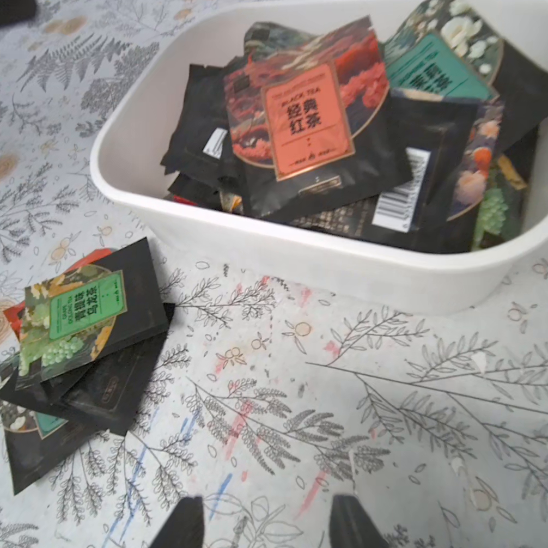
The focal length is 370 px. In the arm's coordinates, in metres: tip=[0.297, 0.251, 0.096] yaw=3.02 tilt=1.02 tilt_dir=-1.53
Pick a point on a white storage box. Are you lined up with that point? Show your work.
White storage box: pixel (364, 274)
Where the gripper would land if it went straight down: (315, 528)
Offset right in the picture ≈ 0.034 m
Offset up in the picture ≈ 0.089 m
Picture right, in the arm's axes = (cos(yaw), sin(yaw)) = (cos(3.02), sin(3.02)) = (-0.993, 0.121)
Picture up, in the arm's axes = (-sin(yaw), cos(yaw)) = (-0.121, -0.993)
Move = offset right * picture right + offset up * picture up = 0.034 * (-0.993, 0.121) + 0.089 * (-0.121, -0.993) = (-0.045, -0.084) m
New position = tip + move = (0.297, 0.251) + (-0.045, -0.084) = (0.252, 0.167) m
Length of the move = sqrt((-0.045)^2 + (-0.084)^2) = 0.095 m
Lined up (within 0.02 m)? 0.095 >= 0.02, so no
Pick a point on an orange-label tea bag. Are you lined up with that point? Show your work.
Orange-label tea bag: pixel (309, 128)
Where the gripper would land if it went straight down: (315, 528)
Offset right in the picture ≈ 0.018 m
Offset up in the picture ≈ 0.153 m
Picture right, in the arm's axes = (cos(yaw), sin(yaw)) = (cos(3.02), sin(3.02)) = (-0.993, 0.121)
Picture up, in the arm's axes = (-sin(yaw), cos(yaw)) = (-0.121, -0.993)
Move = offset right * picture right + offset up * picture up = 0.018 * (-0.993, 0.121) + 0.153 * (-0.121, -0.993) = (-0.036, -0.150) m
New position = tip + move = (0.297, 0.251) + (-0.036, -0.150) = (0.261, 0.101) m
Length of the move = sqrt((-0.036)^2 + (-0.150)^2) = 0.154 m
Lined up (within 0.02 m)? 0.154 >= 0.02, so no
